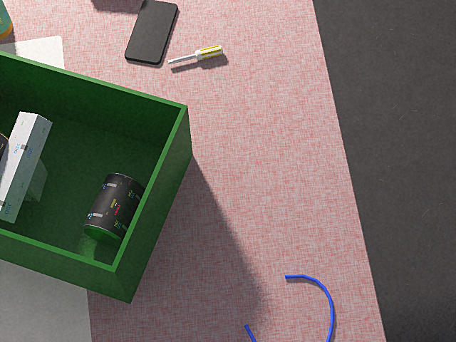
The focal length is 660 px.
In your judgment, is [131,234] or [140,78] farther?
[140,78]

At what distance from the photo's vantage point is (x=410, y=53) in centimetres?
243.7

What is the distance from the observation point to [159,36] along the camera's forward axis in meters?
1.350

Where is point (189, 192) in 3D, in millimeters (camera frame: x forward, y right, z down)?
(1202, -69, 39)

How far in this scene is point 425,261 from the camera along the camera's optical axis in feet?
6.823

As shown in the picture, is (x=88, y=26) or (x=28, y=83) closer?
(x=28, y=83)

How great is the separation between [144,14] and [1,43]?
299 mm

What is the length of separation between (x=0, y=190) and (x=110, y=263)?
0.720ft

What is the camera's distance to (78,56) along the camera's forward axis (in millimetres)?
1338

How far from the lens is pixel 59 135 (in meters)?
1.252

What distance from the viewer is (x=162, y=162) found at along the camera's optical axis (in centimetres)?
103.8

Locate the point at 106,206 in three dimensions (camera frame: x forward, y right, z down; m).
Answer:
(1.106, -0.203, 0.059)

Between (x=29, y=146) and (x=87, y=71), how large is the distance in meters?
0.268

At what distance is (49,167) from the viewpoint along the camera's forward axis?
122.2cm

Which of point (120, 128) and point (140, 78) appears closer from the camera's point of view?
point (120, 128)

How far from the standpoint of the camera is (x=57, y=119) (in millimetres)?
1268

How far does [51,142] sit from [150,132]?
0.649 feet
